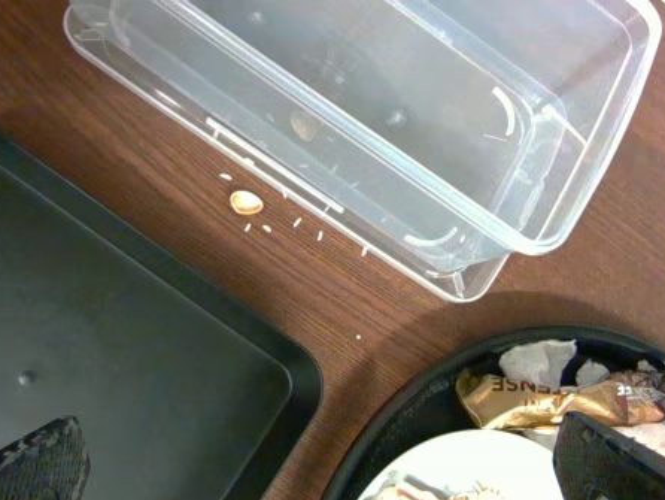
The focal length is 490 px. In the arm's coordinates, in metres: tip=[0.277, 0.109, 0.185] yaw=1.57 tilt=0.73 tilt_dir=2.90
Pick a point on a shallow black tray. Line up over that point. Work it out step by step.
Shallow black tray: at (421, 415)
Where the gripper would land: (251, 410)
Error right in the image ≈ 0.104 m
Error up in the image ≈ -0.003 m
Image right, in the arm's axes = (cos(yaw), sin(yaw)) = (cos(1.57), sin(1.57)) = (0.001, 1.000)
Image up, in the arm's axes = (-sin(yaw), cos(yaw)) = (-1.000, 0.001)
Move = error right * image right + error up * image up = 0.104 * (0.001, 1.000) + (-0.003) * (-1.000, 0.001) = (0.003, 0.104) m
Goal = tip + move = (0.277, 0.109) + (0.003, 0.104) = (0.280, 0.213) m
Distance to move = sqrt(0.003^2 + 0.104^2) = 0.104 m
Lined up to begin with (within 0.02 m)? 0.104 >= 0.02, so no
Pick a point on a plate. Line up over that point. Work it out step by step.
Plate: at (464, 460)
Where the gripper would land: (251, 410)
Error right in the image ≈ 0.124 m
Error up in the image ≈ -0.028 m
Image right, in the arm's axes = (cos(yaw), sin(yaw)) = (cos(1.57), sin(1.57)) = (0.001, 1.000)
Image up, in the arm's axes = (-sin(yaw), cos(yaw)) = (-1.000, 0.001)
Move = error right * image right + error up * image up = 0.124 * (0.001, 1.000) + (-0.028) * (-1.000, 0.001) = (0.028, 0.124) m
Goal = tip + move = (0.277, 0.109) + (0.028, 0.124) = (0.305, 0.233) m
Distance to move = sqrt(0.028^2 + 0.124^2) = 0.127 m
Lined up to begin with (within 0.02 m)? 0.127 >= 0.02, so no
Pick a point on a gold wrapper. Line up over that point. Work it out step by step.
Gold wrapper: at (637, 397)
Where the gripper would land: (251, 410)
Error right in the image ≈ 0.222 m
Error up in the image ≈ 0.008 m
Image right, in the arm's axes = (cos(yaw), sin(yaw)) = (cos(1.57), sin(1.57)) = (0.001, 1.000)
Image up, in the arm's axes = (-sin(yaw), cos(yaw)) = (-1.000, 0.001)
Move = error right * image right + error up * image up = 0.222 * (0.001, 1.000) + 0.008 * (-1.000, 0.001) = (-0.008, 0.222) m
Goal = tip + move = (0.277, 0.109) + (-0.008, 0.222) = (0.269, 0.331) m
Distance to move = sqrt((-0.008)^2 + 0.222^2) = 0.222 m
Lined up to begin with (within 0.02 m)? 0.222 >= 0.02, so no
